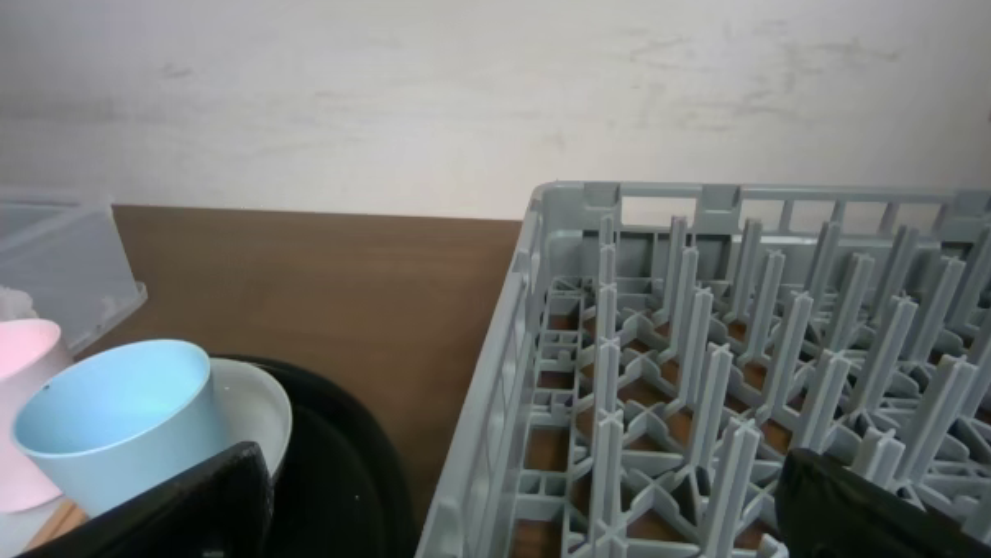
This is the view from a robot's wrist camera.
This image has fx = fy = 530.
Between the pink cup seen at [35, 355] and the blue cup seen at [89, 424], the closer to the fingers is the blue cup.
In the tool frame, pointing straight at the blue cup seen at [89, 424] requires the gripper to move down.
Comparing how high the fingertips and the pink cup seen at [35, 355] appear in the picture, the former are lower.
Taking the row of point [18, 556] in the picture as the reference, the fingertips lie above it.
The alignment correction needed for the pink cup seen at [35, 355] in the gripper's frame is 10.4 inches left and 3.4 inches down.
